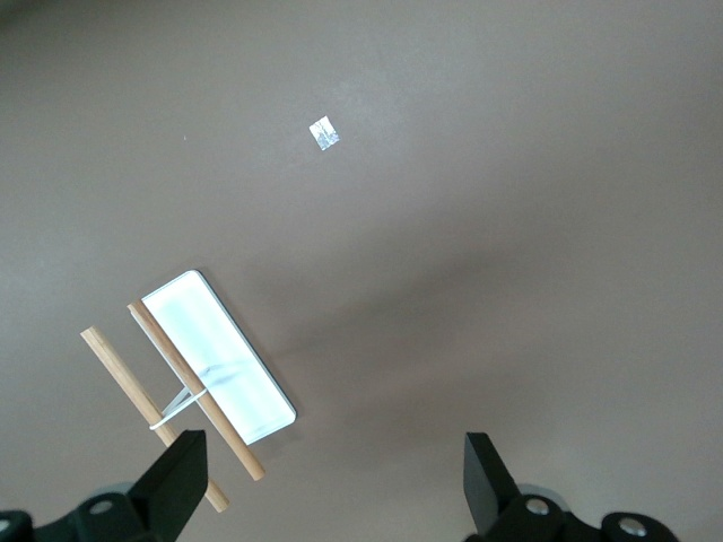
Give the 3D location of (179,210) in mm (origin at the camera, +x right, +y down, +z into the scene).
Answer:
(-224, -79, 524)

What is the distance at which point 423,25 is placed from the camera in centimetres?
46.3

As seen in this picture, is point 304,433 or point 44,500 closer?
point 304,433

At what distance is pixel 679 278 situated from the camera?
1.685 ft

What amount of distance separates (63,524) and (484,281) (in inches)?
18.79

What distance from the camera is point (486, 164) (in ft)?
1.620

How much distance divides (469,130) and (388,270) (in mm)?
184

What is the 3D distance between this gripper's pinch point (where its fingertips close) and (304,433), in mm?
456

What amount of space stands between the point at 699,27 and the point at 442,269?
362 mm

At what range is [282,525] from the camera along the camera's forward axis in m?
0.628

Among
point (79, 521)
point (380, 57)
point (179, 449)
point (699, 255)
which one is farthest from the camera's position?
point (699, 255)

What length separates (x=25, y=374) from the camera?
1.933 feet

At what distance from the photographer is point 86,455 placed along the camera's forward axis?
616mm

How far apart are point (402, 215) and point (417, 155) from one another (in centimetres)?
6.9

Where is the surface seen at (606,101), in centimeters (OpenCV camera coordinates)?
(26.2, -19.0, 47.1)

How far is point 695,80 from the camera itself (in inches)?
18.19

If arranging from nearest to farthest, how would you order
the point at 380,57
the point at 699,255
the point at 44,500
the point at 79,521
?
the point at 79,521 < the point at 380,57 < the point at 699,255 < the point at 44,500

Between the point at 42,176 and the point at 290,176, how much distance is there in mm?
303

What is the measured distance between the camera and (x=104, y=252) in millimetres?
542

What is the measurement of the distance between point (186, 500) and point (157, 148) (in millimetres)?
471

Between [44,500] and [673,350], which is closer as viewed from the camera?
[673,350]

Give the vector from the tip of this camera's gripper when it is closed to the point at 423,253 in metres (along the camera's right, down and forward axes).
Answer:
(0.079, -0.089, 0.358)

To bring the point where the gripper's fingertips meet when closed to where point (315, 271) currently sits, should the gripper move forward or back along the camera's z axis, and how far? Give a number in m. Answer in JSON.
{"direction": "forward", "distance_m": 0.370}

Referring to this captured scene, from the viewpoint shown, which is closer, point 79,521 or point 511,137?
point 79,521

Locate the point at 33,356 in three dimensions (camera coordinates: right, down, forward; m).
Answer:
(-0.445, 0.108, 0.582)

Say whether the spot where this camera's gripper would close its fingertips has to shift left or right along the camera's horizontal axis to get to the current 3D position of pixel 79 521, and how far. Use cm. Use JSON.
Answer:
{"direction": "left", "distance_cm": 5.5}

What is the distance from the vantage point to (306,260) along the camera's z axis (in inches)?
20.93
